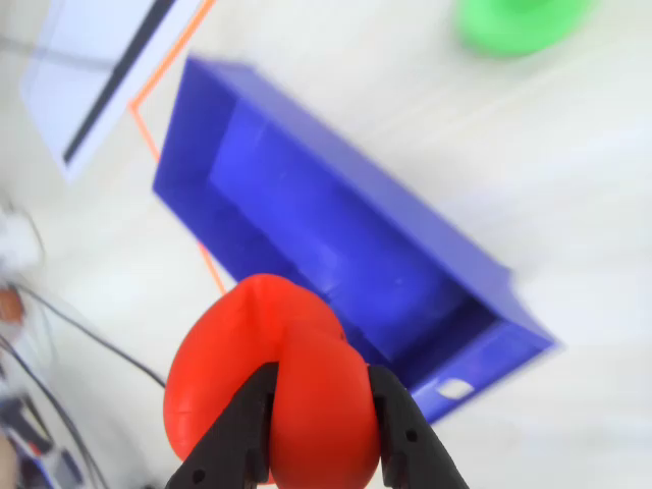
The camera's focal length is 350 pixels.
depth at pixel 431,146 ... 0.20 metres.
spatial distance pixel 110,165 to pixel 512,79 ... 0.37 metres.
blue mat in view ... No.
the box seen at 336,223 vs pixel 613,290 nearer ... Pixel 613,290.
